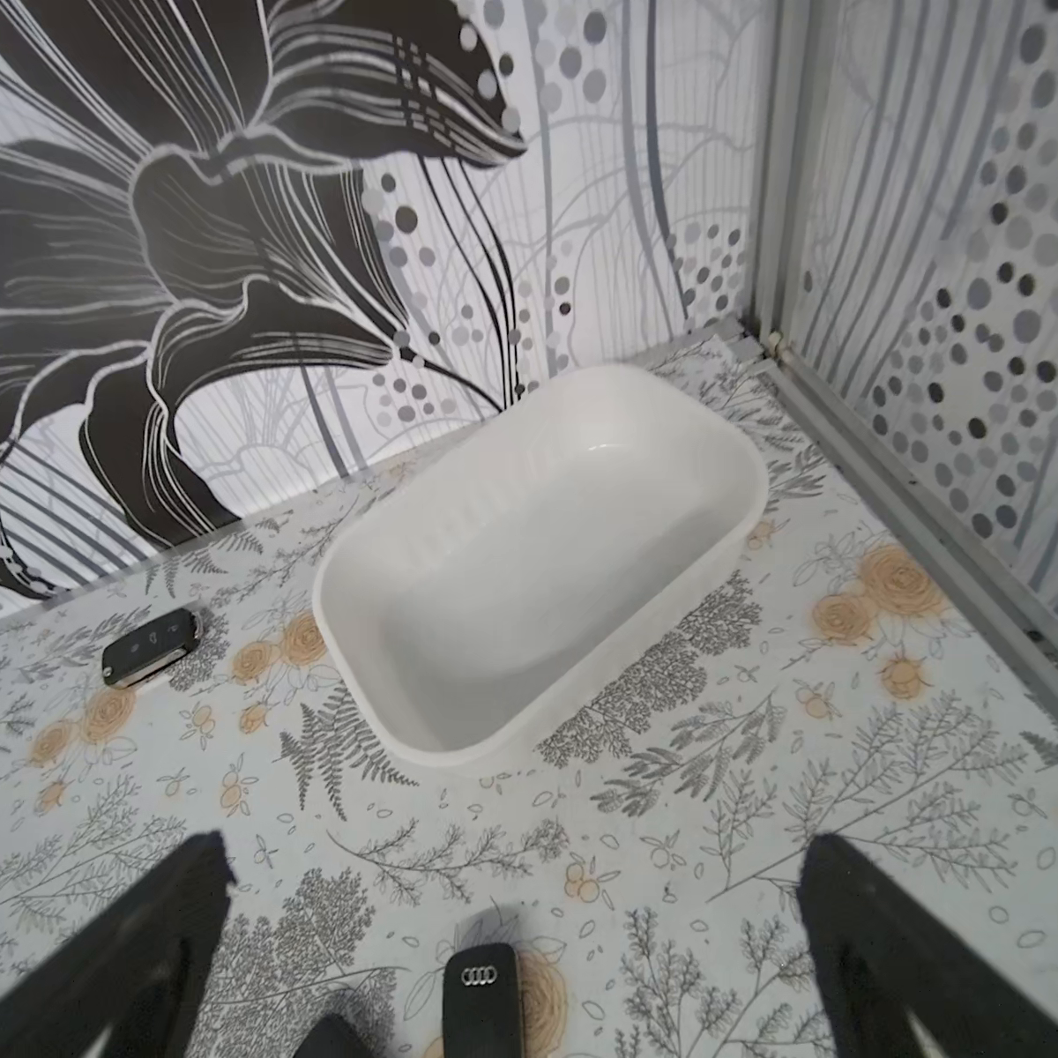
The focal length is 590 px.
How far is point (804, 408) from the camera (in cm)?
43.4
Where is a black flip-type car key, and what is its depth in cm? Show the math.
Location: (482, 972)
Edge pixels: (443, 1000), (520, 1000)
Apparent span = 520 - 443 = 77 px
Actual span ~ 3.3 cm
Distance from the camera = focal length * actual span / apparent span = 590 * 3.3 / 77 = 25.3 cm
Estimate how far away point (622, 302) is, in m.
0.48
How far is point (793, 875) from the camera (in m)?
0.27
